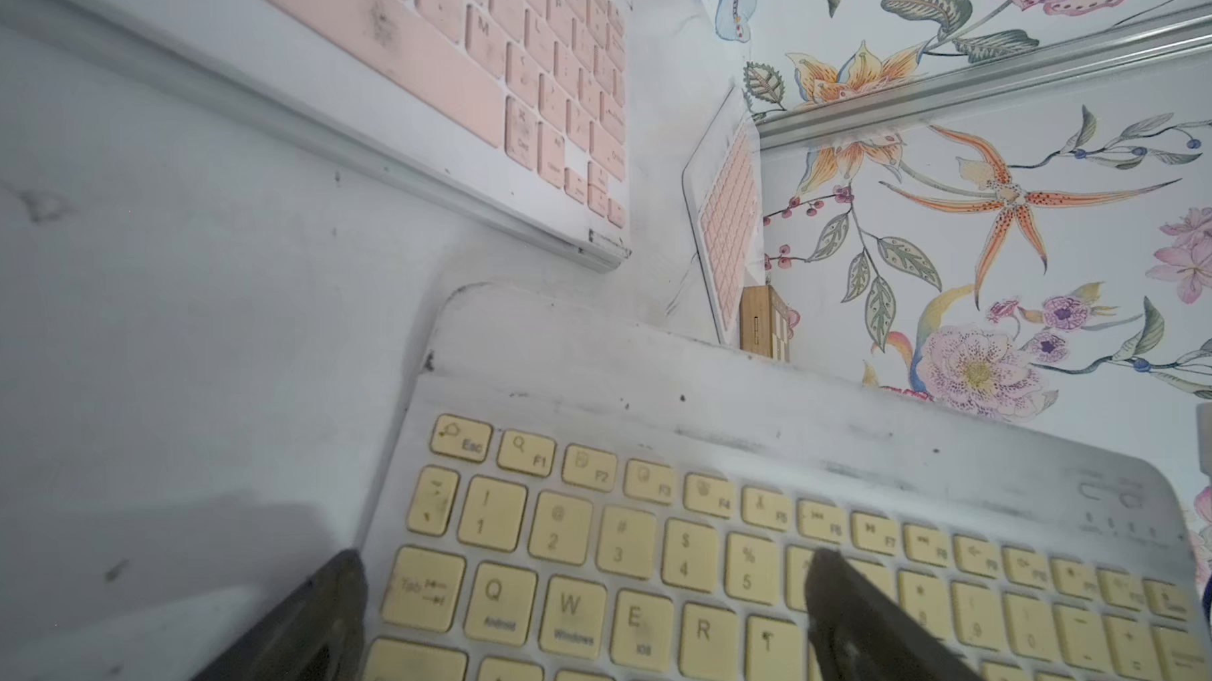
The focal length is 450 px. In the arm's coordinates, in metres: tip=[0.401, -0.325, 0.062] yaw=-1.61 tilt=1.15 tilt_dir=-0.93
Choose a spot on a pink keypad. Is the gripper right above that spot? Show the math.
Pink keypad: at (440, 0)
Spot straight below the gripper: (550, 568)
Gap right in the picture: about -0.017 m
Gap up in the picture: about 0.130 m
Picture right, in the arm's axes = (cos(yaw), sin(yaw)) = (cos(-1.61), sin(-1.61)) = (-0.039, -0.999)
Picture up, in the arm's axes = (-sin(yaw), cos(yaw)) = (0.999, -0.039)
Move = gap right * picture right + gap up * picture up = -0.017 * (-0.039, -0.999) + 0.130 * (0.999, -0.039) = (0.131, 0.012) m
Target = tip + move = (0.401, -0.325) + (0.131, 0.012) = (0.532, -0.313) m
Distance to move = sqrt(0.131^2 + 0.012^2) = 0.132 m
Lined up (within 0.02 m)? 0.132 >= 0.02, so no
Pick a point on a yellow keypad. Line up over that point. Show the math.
Yellow keypad: at (462, 437)
Spot straight below the gripper: (550, 568)
Gap right in the picture: about -0.008 m
Gap up in the picture: about 0.027 m
Picture right, in the arm's axes = (cos(yaw), sin(yaw)) = (cos(-1.61), sin(-1.61)) = (-0.039, -0.999)
Picture up, in the arm's axes = (-sin(yaw), cos(yaw)) = (0.999, -0.039)
Move = gap right * picture right + gap up * picture up = -0.008 * (-0.039, -0.999) + 0.027 * (0.999, -0.039) = (0.027, 0.007) m
Target = tip + move = (0.401, -0.325) + (0.027, 0.007) = (0.428, -0.318) m
Distance to move = sqrt(0.027^2 + 0.007^2) = 0.028 m
Lined up to begin with (within 0.02 m)? 0.028 >= 0.02, so no
